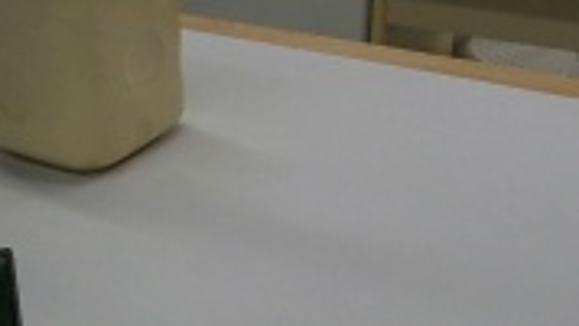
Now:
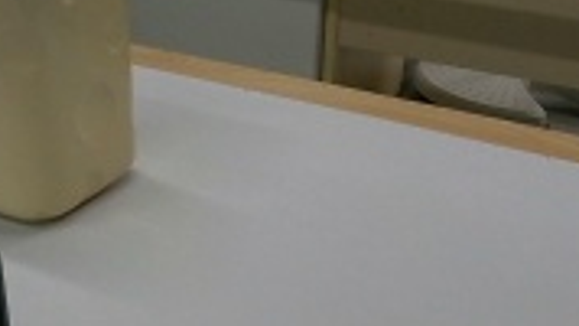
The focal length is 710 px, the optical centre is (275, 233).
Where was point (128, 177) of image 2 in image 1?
[178, 129]
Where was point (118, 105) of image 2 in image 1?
[167, 54]
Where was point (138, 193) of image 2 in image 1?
[188, 145]
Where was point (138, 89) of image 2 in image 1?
[186, 51]
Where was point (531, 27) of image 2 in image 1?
out of view
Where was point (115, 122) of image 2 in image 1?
[163, 71]
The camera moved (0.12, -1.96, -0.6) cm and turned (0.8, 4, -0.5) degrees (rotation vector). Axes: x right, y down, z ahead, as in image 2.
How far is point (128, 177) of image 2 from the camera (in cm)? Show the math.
Match in image 1: (178, 129)
Lens distortion: small
Without the rotation = (178, 129) rotated by (-0.8, -4, 0.5) degrees = (128, 137)
Disparity in y = 137 − 177 = -40 px
Pixels from centre = 137 − 233 = -96 px
Depth = (focal length × move down − pixels from centre × move ahead) / disparity = (710 × (-1.96) − (-96) × (-0.6)) / (-40) = (-1391.6 − 57.6) / (-40) = -1449.2 / (-40) = 36.2 cm
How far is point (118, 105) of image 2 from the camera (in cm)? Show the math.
Match in image 1: (167, 54)
Lens distortion: small
Without the rotation = (167, 54) rotated by (-0.8, -4, 0.5) degrees = (118, 61)
Disparity in y = 61 − 105 = -44 px
Pixels from centre = 61 − 233 = -172 px
Depth = (focal length × move down − pixels from centre × move ahead) / disparity = (710 × (-1.96) − (-172) × (-0.6)) / (-44) = (-1391.6 − 103.2) / (-44) = -1494.8 / (-44) = 34.0 cm
